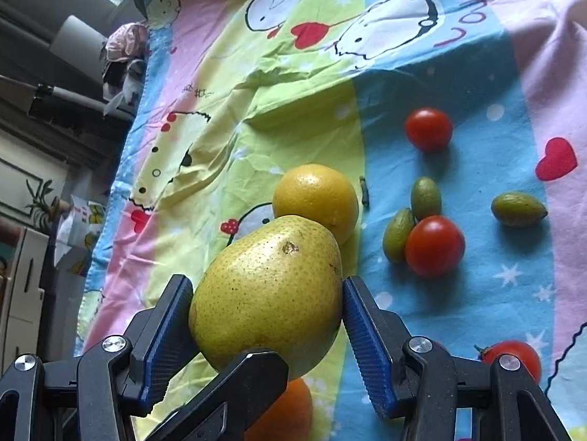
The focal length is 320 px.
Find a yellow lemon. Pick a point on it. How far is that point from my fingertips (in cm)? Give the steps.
Where the fingertips would meet: at (269, 288), depth ≈ 12.9 cm
Yellow lemon: at (319, 193), depth ≈ 17.3 cm
Ahead = object depth − fingertip depth = 17.3 − 12.9 = 4.4 cm
Right of the fingertips ≈ 2.8 cm
Down from the fingertips ≈ -3.9 cm
Distance = √(ahead² + right² + down²) = √(4.4² + 2.8² + (-3.9)²) = 6.5 cm
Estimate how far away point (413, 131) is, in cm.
17.8
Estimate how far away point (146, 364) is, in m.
0.07
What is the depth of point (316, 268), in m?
0.10
